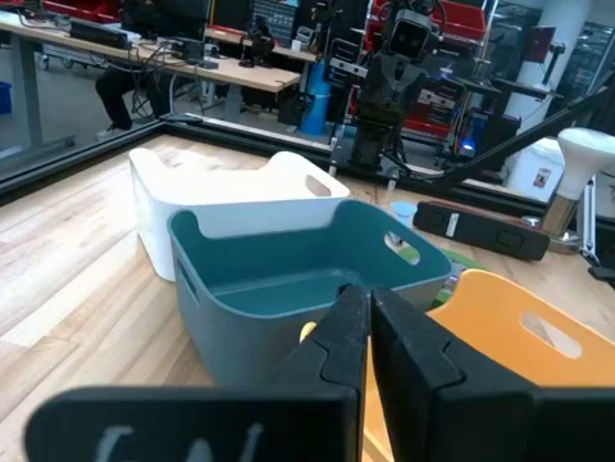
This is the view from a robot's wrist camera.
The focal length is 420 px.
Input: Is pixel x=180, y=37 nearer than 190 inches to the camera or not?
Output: Yes
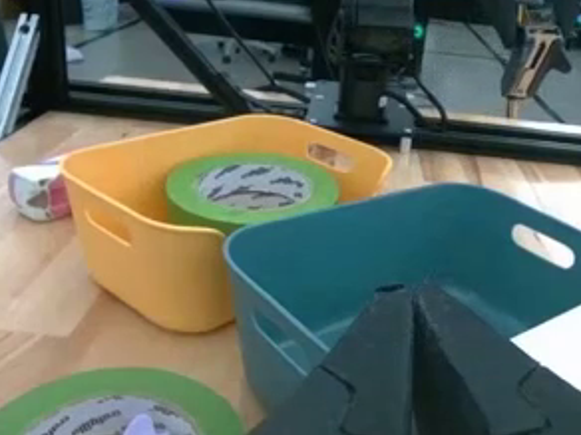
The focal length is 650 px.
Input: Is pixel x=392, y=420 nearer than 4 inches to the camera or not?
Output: Yes
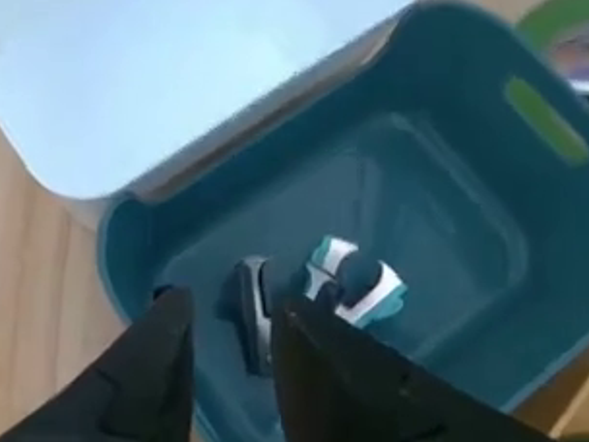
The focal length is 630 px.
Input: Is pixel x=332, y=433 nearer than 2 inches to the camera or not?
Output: No
